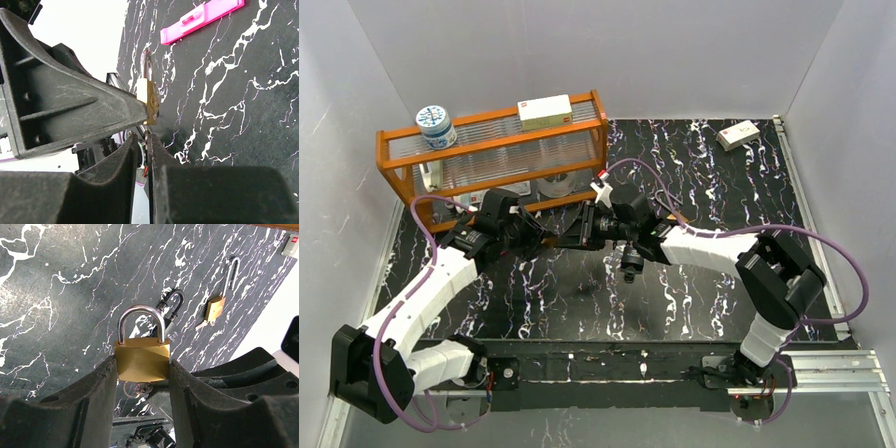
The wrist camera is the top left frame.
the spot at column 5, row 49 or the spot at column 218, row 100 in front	The spot at column 5, row 49
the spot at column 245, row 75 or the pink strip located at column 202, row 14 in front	The spot at column 245, row 75
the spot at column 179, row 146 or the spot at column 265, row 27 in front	The spot at column 265, row 27
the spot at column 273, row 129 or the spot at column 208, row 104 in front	The spot at column 273, row 129
